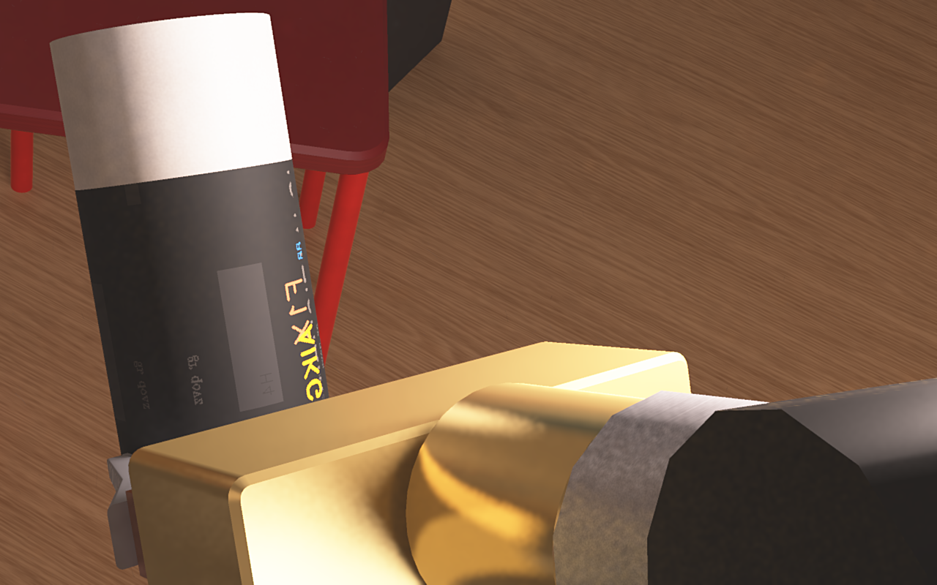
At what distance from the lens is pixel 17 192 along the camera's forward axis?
76.19 inches

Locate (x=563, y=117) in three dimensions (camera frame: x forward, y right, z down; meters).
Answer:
(2.319, 0.151, -0.278)

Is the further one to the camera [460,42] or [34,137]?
[460,42]

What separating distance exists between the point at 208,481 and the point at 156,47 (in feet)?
0.449

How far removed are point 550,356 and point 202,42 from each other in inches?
4.78

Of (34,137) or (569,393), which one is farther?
(34,137)

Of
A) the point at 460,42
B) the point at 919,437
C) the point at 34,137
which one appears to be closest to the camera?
the point at 919,437

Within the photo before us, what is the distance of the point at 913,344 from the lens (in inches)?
83.40

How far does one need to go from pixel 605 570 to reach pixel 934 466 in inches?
2.96

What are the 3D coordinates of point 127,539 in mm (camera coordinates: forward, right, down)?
(325, -76, 55)

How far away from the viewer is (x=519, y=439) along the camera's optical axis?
10.78 inches

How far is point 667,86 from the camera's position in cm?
244.4

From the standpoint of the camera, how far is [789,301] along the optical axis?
2.125 m

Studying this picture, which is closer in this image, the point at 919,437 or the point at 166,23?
the point at 919,437

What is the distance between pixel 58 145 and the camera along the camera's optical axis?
2.017 m

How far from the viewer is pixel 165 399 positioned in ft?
1.267

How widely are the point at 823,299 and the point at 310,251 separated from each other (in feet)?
2.488

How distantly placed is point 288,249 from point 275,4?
1.220 m

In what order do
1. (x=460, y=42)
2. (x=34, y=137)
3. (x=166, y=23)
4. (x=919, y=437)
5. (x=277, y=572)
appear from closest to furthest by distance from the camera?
(x=919, y=437) → (x=277, y=572) → (x=166, y=23) → (x=34, y=137) → (x=460, y=42)

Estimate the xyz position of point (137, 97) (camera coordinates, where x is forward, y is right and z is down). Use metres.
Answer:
(0.375, -0.085, -0.050)

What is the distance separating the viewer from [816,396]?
0.207 metres

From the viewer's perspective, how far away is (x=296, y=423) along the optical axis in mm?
320

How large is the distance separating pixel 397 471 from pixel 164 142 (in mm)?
128
